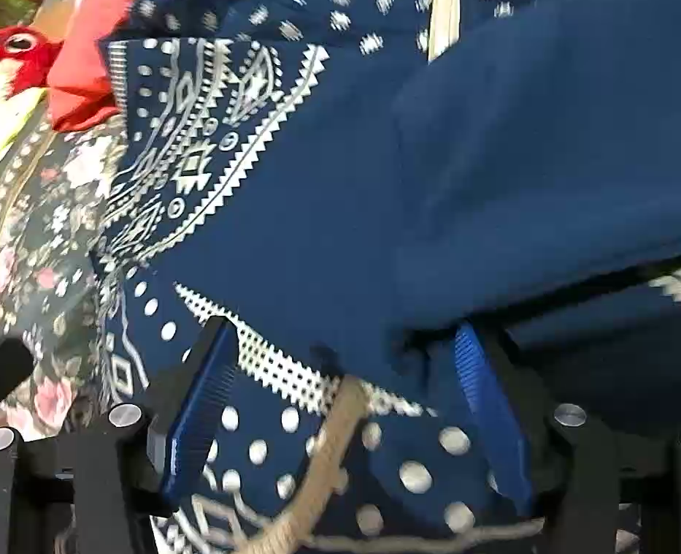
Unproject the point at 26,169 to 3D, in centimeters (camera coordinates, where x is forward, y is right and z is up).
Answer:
(39.7, -34.5, 10.5)

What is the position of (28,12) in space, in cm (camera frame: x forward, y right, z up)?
(109.5, -111.2, 88.2)

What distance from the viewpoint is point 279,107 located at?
22.6 centimetres

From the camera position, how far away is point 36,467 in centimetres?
6.8

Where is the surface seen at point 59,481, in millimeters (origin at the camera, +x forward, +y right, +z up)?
(67, -52, -40)

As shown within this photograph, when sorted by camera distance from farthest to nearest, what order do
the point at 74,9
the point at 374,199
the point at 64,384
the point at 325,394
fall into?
the point at 74,9, the point at 64,384, the point at 374,199, the point at 325,394

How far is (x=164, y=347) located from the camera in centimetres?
20.5

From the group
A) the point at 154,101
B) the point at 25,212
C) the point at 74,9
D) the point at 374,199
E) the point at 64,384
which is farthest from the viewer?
the point at 74,9

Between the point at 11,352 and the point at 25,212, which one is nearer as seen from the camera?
the point at 11,352

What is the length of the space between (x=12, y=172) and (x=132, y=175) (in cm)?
23.7

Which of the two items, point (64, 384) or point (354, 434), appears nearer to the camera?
point (354, 434)

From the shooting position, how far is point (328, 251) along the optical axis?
189mm

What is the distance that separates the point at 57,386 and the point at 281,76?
0.306m

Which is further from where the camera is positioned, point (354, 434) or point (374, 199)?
point (374, 199)

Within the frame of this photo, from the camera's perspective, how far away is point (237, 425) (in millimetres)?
173

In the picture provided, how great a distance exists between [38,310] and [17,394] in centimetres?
9.1

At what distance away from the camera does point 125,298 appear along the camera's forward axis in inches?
9.32

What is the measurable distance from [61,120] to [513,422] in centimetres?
50.2

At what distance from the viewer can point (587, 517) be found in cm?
5.4

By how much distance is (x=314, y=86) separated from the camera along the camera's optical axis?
21.9 centimetres

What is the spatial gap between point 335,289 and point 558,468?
0.123 metres

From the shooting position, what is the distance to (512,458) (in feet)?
0.249

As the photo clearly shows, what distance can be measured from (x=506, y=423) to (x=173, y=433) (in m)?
0.064
